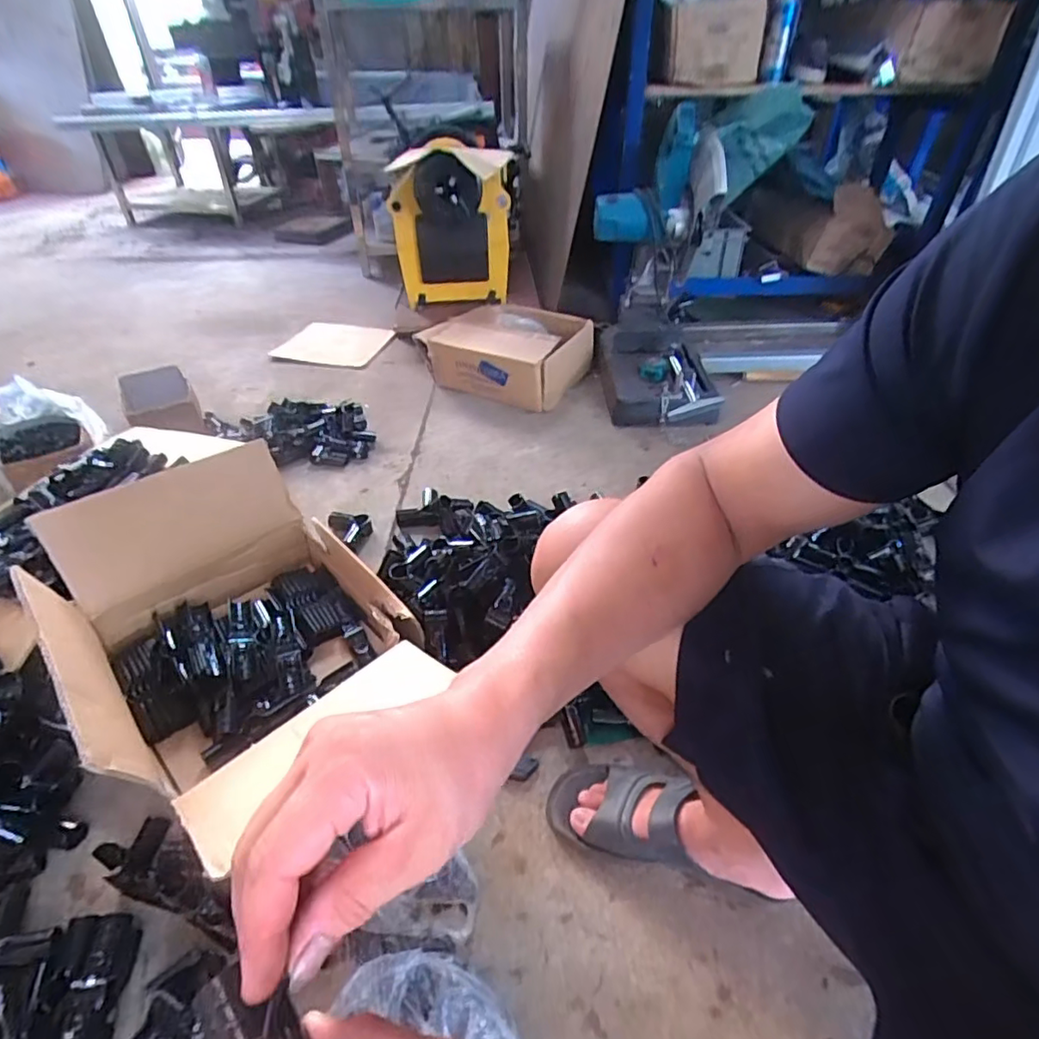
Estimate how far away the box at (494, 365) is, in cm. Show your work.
Edge pixels: (416, 334), (587, 372)
Real span ≈ 44.4 cm
Span in the image = √((587 − 416)² + (372 − 334)²) = 175 px
Focal length ≈ 590 px
Distance = focal length × real span ÷ span in the image = 590 × 44.4 ÷ 175 = 149.7 cm
